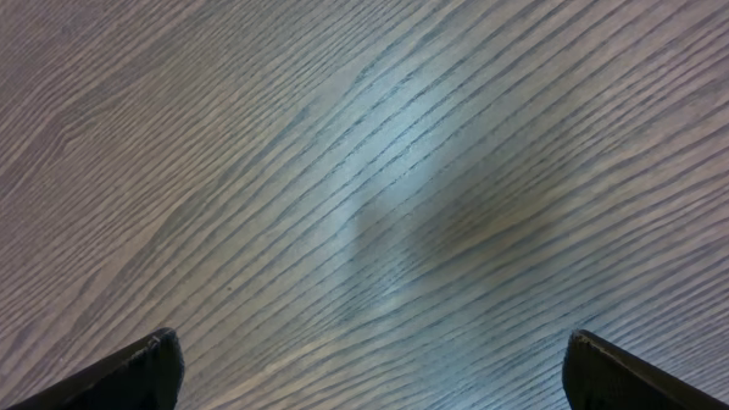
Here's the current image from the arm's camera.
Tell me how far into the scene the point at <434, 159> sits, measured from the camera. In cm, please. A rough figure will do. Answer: 22 centimetres
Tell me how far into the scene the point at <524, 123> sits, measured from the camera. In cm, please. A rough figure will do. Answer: 21 centimetres
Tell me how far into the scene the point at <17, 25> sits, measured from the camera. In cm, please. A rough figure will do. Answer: 27 centimetres
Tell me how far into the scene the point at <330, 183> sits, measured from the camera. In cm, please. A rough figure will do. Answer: 24 centimetres
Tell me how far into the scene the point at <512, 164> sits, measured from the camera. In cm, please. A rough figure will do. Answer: 22 centimetres
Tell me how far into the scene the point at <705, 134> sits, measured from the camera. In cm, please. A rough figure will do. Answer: 20 centimetres
